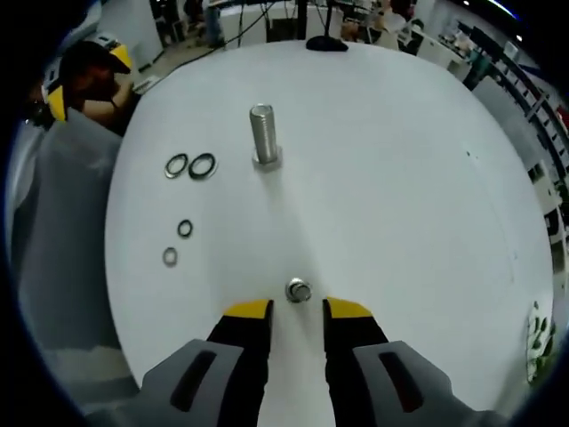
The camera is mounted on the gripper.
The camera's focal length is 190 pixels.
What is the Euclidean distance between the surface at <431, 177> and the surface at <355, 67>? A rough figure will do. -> Measured in 3D, the distance from the surface at <431, 177> to the surface at <355, 67> is 29 centimeters.
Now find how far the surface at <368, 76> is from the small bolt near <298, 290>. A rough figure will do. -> The segment joining the small bolt near <298, 290> and the surface at <368, 76> has a length of 39 centimeters.
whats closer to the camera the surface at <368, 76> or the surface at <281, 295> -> Looking at the surface at <368, 76> and the surface at <281, 295>, what sits nearer the lens is the surface at <281, 295>.
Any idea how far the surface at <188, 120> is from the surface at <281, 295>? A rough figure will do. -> The surface at <281, 295> lies at a distance from the surface at <188, 120> of about 26 centimeters.
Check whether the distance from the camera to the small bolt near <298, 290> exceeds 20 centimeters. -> no
